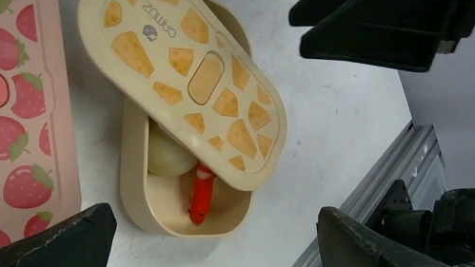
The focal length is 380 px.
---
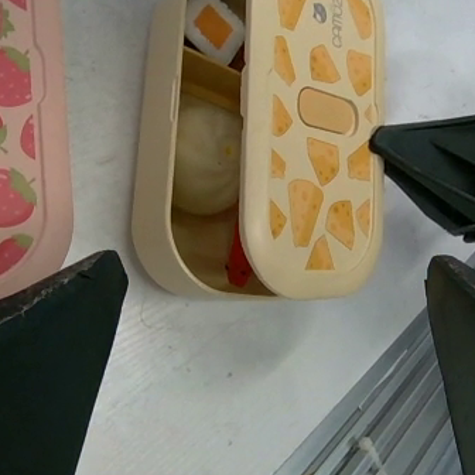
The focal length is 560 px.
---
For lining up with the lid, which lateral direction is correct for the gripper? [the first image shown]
left

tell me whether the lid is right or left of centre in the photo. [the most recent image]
right

